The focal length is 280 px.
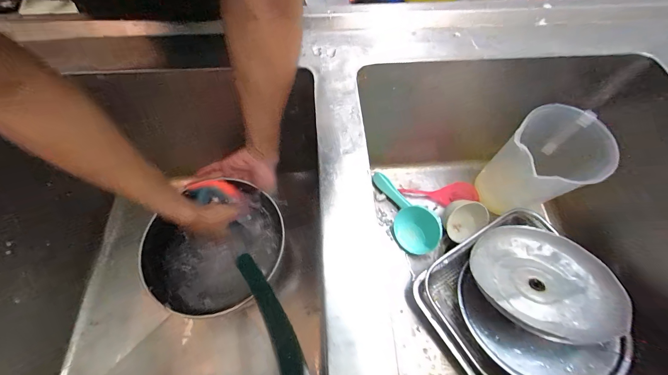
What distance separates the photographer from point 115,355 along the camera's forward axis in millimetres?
501

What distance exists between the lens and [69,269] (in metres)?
0.500

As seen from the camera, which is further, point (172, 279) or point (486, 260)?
point (486, 260)

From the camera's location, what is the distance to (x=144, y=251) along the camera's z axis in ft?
1.543

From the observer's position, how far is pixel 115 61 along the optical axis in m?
0.447

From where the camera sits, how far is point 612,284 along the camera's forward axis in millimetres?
465

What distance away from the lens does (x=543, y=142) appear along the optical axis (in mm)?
567

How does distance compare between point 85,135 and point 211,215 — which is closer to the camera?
point 85,135

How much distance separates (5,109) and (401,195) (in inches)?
23.14

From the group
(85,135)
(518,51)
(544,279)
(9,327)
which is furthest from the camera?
(518,51)

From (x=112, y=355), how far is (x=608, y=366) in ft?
2.656

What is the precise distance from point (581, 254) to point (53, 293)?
91.3 centimetres

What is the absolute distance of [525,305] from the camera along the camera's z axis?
474 millimetres

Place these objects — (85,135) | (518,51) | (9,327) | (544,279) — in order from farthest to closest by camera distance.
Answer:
(518,51), (544,279), (9,327), (85,135)

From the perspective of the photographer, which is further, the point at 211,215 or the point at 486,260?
the point at 486,260

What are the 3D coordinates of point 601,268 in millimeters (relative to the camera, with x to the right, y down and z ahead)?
(457, 139, 481)

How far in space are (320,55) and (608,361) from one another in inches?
24.70

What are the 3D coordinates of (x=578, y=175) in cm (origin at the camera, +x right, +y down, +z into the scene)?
(44.8, -2.2, 51.5)

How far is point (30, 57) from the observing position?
0.926 ft

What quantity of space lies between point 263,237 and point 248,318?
160 mm

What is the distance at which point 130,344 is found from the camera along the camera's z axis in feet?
1.703

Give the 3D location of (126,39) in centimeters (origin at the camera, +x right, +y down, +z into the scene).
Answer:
(-32.9, -23.4, 44.6)

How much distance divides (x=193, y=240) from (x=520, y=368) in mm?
592
